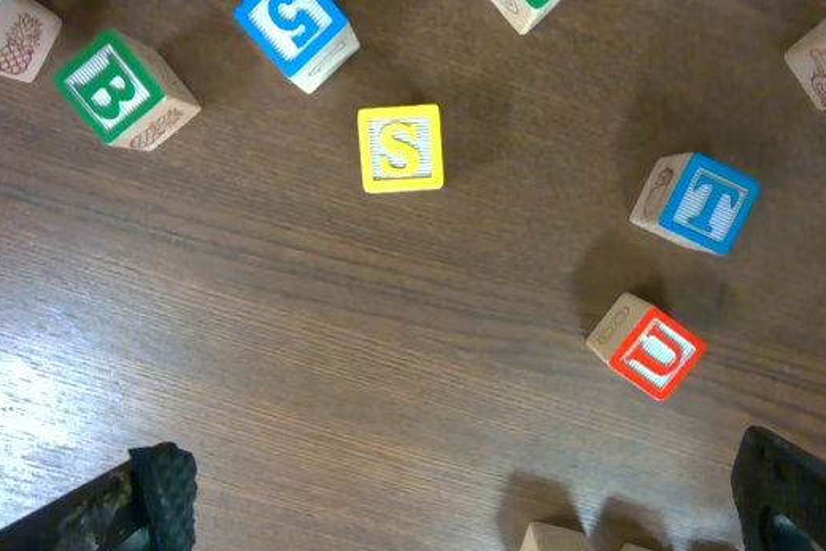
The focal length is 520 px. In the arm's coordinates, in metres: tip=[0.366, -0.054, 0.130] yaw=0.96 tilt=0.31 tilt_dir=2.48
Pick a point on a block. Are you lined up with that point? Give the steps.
Block: pixel (121, 86)
Where the gripper would land: (441, 317)
Error right in the image ~ -0.117 m
Error up in the image ~ 0.092 m
Image right, in the arm's axes = (cos(yaw), sin(yaw)) = (cos(0.96), sin(0.96)) = (0.574, 0.819)
Image up, in the arm's axes = (-sin(yaw), cos(yaw)) = (-0.819, 0.574)
Move = error right * image right + error up * image up = -0.117 * (0.574, 0.819) + 0.092 * (-0.819, 0.574) = (-0.143, -0.043) m
Target = tip + move = (0.366, -0.054) + (-0.143, -0.043) = (0.223, -0.097) m
Distance to move = sqrt((-0.143)**2 + (-0.043)**2) = 0.149 m
Lined up (within 0.02 m)? 0.149 >= 0.02, so no
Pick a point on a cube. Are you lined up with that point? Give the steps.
Cube: pixel (696, 199)
Where the gripper would land: (441, 317)
Error right in the image ~ 0.096 m
Error up in the image ~ 0.053 m
Image right, in the arm's axes = (cos(yaw), sin(yaw)) = (cos(0.96), sin(0.96)) = (0.574, 0.819)
Image up, in the arm's axes = (-sin(yaw), cos(yaw)) = (-0.819, 0.574)
Move = error right * image right + error up * image up = 0.096 * (0.574, 0.819) + 0.053 * (-0.819, 0.574) = (0.012, 0.109) m
Target = tip + move = (0.366, -0.054) + (0.012, 0.109) = (0.378, 0.055) m
Distance to move = sqrt(0.012**2 + 0.109**2) = 0.110 m
Lined up (within 0.02 m)? 0.110 >= 0.02, so no
